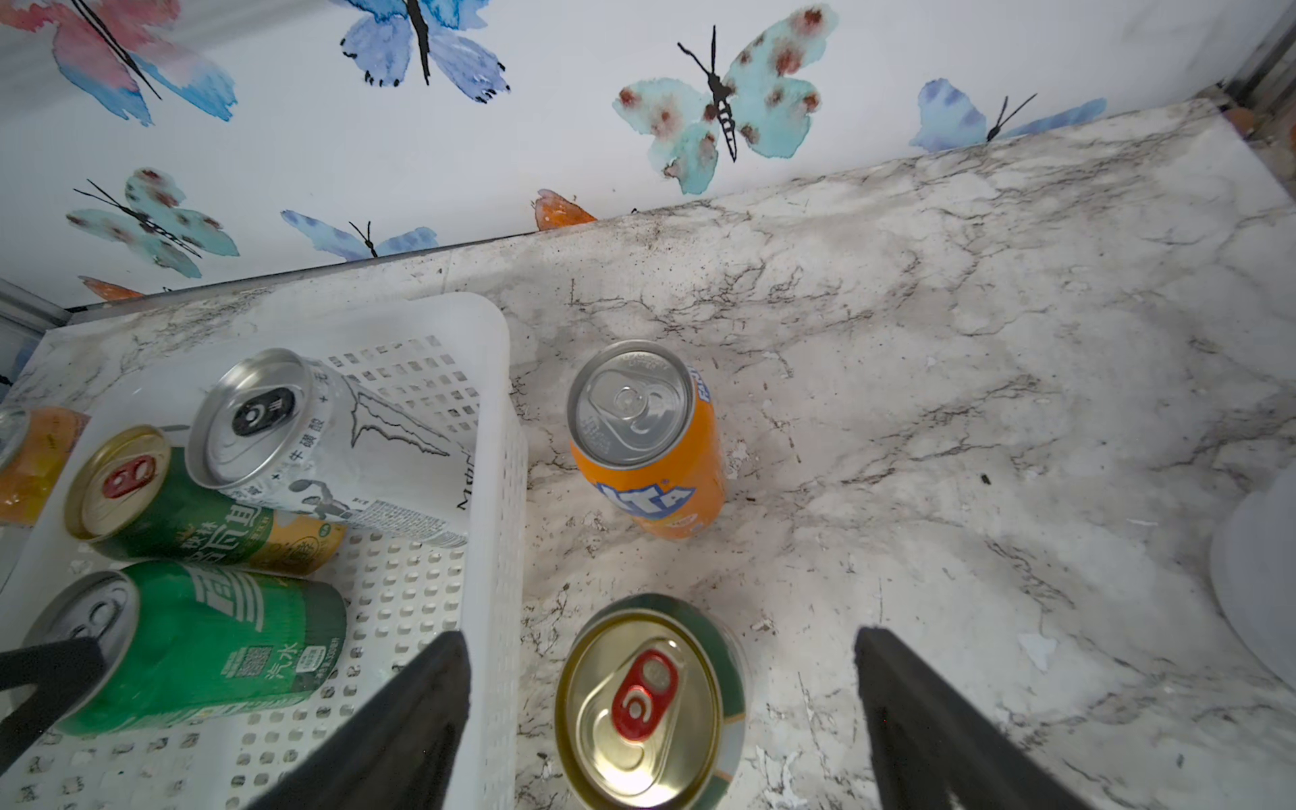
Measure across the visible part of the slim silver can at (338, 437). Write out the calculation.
Physical span ≈ 5.6 cm
Opposite edges: (321, 518), (351, 381)
Apparent span = √((351 − 321)² + (518 − 381)²) = 140 px
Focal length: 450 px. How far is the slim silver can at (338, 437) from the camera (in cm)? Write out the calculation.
Distance = focal length × physical span ÷ apparent span = 450 × 5.6 ÷ 140 = 18.0 cm
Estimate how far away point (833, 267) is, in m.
0.325
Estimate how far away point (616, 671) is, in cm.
14.7
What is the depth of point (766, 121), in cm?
33.8
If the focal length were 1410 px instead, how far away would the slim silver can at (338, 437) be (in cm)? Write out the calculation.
Distance = focal length × physical span ÷ apparent span = 1410 × 5.6 ÷ 140 = 56.4 cm
